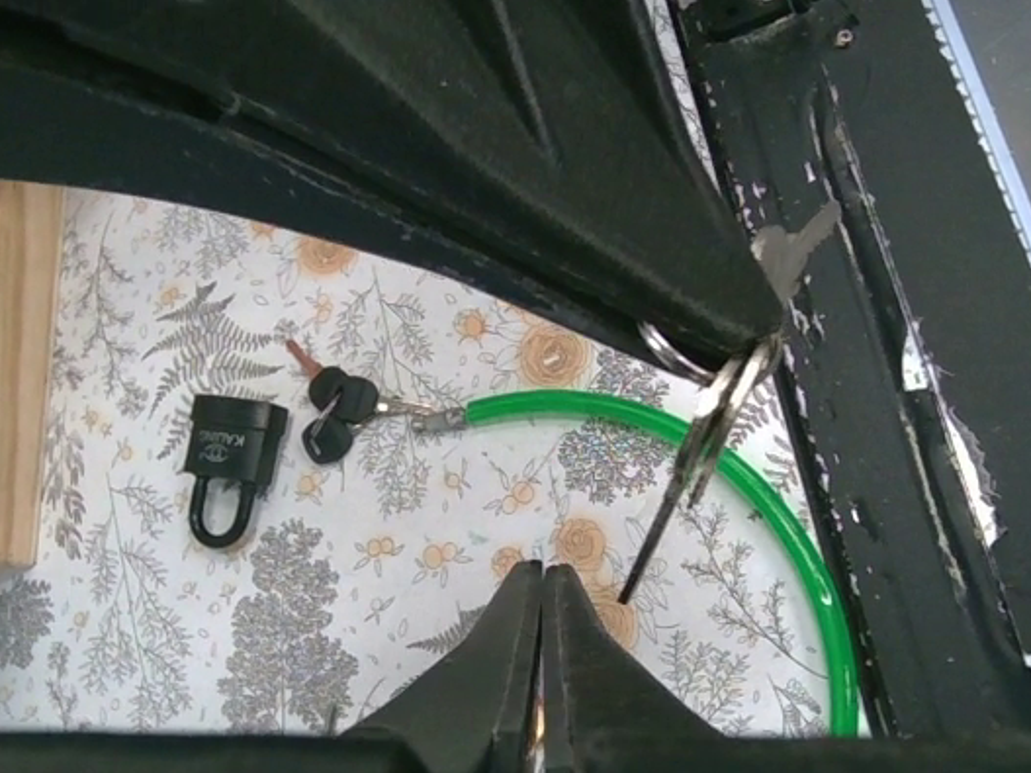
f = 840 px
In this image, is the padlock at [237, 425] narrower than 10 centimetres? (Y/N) Y
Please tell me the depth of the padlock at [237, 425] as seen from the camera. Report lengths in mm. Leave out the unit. 484
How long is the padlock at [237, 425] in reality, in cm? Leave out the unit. 8.8
